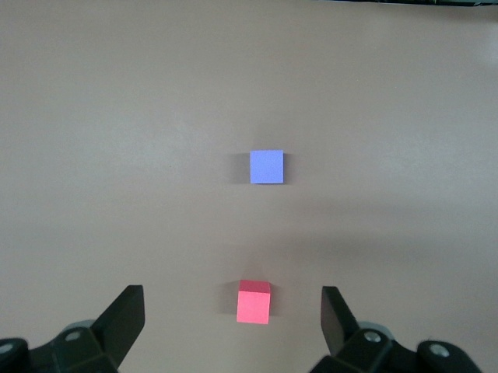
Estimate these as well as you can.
hmm, the red-pink cube seen at 253,303... left of my hand or right?
I'm going with right.
hmm, the purple-blue cube seen at 267,162... left of my hand or right?
I'm going with right.
From the camera, how far is the red-pink cube seen at 253,303?
Around 0.570 m.
Forward distance along the gripper's pointing direction, fingertips to the purple-blue cube seen at 267,162?
0.399 m forward.
